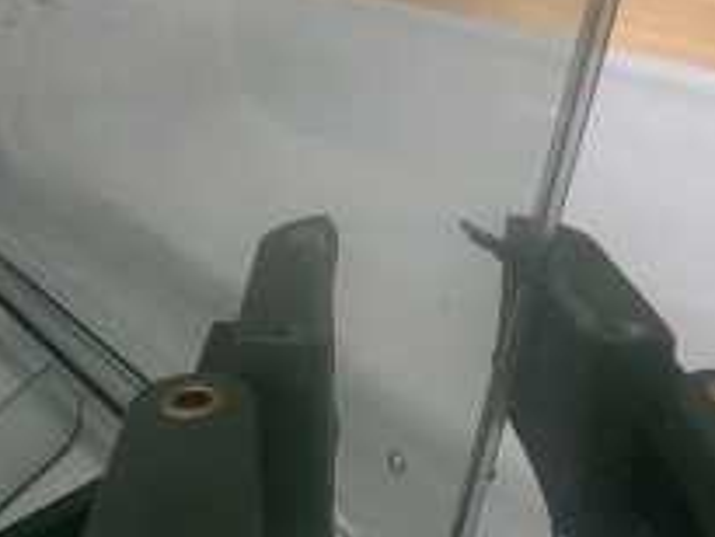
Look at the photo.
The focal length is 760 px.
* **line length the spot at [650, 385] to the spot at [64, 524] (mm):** 56
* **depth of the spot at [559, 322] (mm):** 80
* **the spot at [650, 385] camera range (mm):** 74
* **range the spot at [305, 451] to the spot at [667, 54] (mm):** 259
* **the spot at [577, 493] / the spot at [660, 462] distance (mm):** 10
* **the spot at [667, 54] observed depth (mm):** 283
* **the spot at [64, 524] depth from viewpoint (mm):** 65
